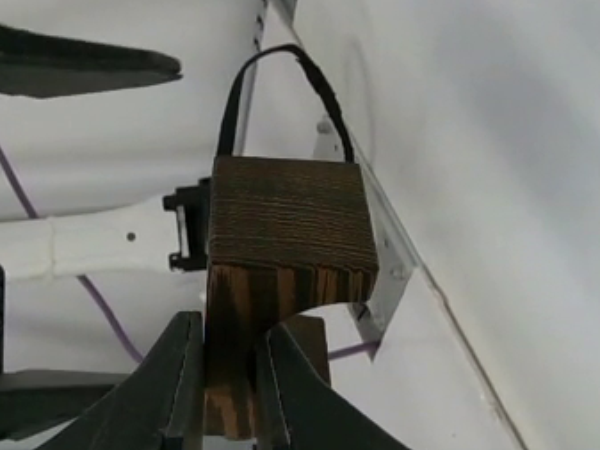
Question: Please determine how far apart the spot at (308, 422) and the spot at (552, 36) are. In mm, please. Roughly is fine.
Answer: That's roughly 345 millimetres.

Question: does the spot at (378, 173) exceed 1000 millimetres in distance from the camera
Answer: no

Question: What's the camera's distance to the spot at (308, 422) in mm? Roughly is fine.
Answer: Looks like 87 millimetres.

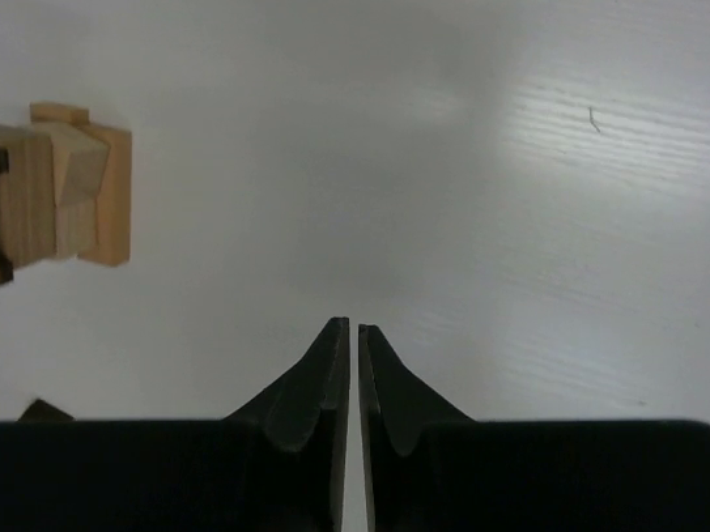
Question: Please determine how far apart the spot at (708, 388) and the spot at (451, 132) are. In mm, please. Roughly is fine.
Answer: That's roughly 180 millimetres.

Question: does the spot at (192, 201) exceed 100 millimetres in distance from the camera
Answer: yes

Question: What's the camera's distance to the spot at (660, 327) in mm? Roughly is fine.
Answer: Looks like 248 millimetres.

